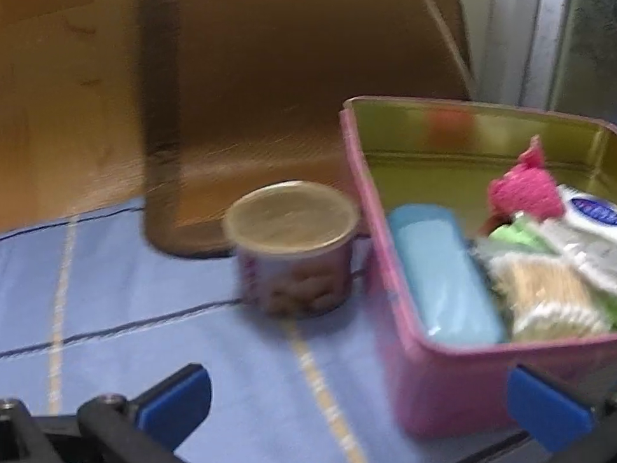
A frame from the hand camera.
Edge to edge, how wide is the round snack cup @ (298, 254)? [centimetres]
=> The round snack cup @ (298, 254) has a width of 7.0 centimeters.
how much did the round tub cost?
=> can't tell from the photo
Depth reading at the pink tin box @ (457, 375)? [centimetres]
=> The distance between the camera and the pink tin box @ (457, 375) comes out to 19.6 centimeters.
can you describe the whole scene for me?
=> a blue cloth with dark and yellowish stripes covers the surface, and a lidded round tub sits near the middle. to the right is an open pink box holding a light blue object, a bright pink bundle and some packets. a brown panel stands behind them, and two gripper fingers with blue pads show at the bottom.
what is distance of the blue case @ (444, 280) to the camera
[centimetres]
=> The blue case @ (444, 280) lies at roughly 27.9 centimeters from the camera.
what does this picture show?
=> a small round tub with a lid sits on a blue striped cloth beside an open pink box of small items, with gripper fingers at the bottom edge.
